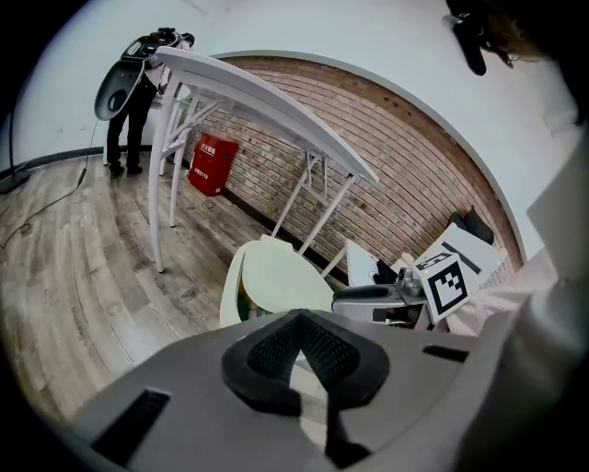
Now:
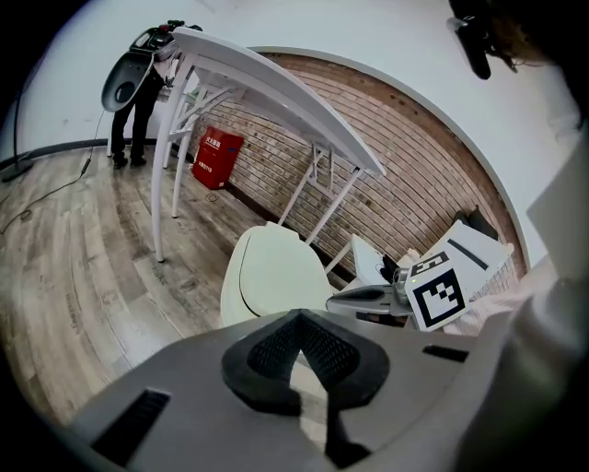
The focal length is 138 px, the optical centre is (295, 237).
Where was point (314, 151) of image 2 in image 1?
[307, 157]
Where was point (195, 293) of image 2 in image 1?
[196, 302]
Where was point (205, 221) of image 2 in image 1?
[203, 229]
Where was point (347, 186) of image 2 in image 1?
[342, 191]
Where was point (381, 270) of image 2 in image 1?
[374, 276]
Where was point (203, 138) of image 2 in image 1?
[198, 144]
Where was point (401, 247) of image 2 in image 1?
[397, 249]
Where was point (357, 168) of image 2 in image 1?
[350, 174]
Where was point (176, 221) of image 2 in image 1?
[174, 230]
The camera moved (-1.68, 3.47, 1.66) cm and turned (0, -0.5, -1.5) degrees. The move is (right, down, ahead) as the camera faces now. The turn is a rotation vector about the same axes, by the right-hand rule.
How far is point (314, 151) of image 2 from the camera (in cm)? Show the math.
Match in image 1: (307, 157)
Lens distortion: too large to triangulate
Depth ≈ 69.8 cm
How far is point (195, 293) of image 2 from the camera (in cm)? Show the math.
Match in image 1: (196, 302)
Lens distortion: too large to triangulate
Depth ≈ 46.7 cm
